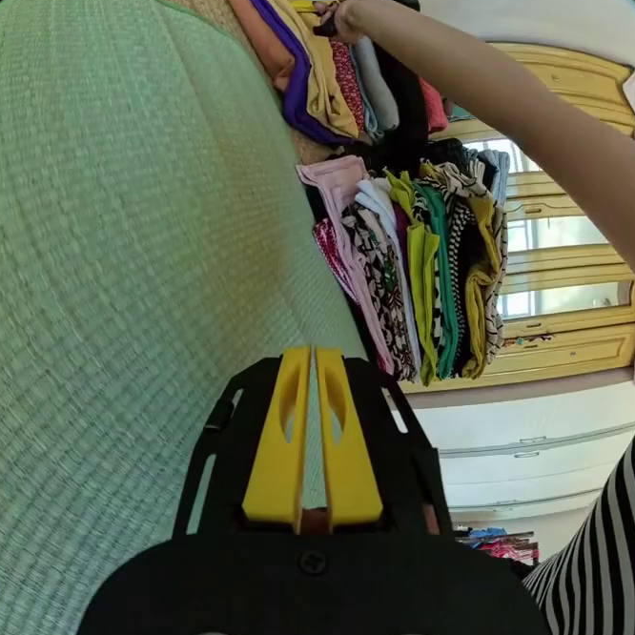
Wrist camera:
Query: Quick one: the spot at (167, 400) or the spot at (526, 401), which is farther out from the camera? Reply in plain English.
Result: The spot at (526, 401) is deeper.
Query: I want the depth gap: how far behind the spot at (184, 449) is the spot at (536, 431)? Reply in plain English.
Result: Estimated 1883 millimetres.
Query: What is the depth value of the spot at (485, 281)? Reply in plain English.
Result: Somewhere near 499 millimetres.
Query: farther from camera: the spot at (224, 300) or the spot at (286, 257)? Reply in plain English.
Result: The spot at (286, 257), by depth.
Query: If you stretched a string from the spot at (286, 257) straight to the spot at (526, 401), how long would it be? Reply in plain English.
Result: Close to 2655 millimetres.
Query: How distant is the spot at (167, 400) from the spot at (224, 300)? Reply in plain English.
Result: Around 104 millimetres.
